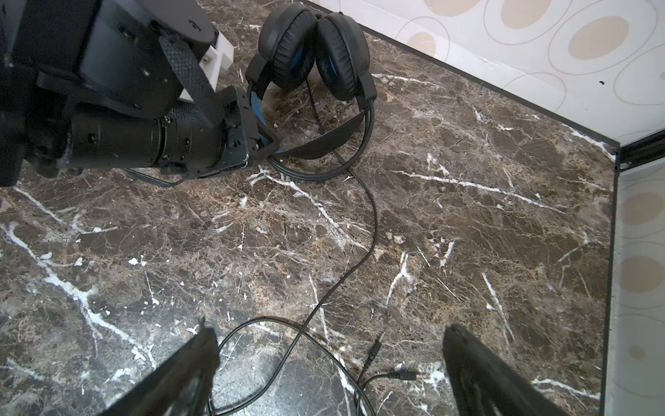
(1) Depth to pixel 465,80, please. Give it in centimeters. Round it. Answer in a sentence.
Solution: It's 42 cm away.
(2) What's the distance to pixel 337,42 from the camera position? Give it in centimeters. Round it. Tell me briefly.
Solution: Approximately 30 cm.
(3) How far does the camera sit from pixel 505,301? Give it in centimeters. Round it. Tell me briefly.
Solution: 32 cm or so.
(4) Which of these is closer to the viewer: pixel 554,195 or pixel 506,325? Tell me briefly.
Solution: pixel 506,325
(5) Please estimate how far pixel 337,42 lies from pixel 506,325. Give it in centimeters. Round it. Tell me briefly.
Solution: Roughly 41 cm in a straight line.
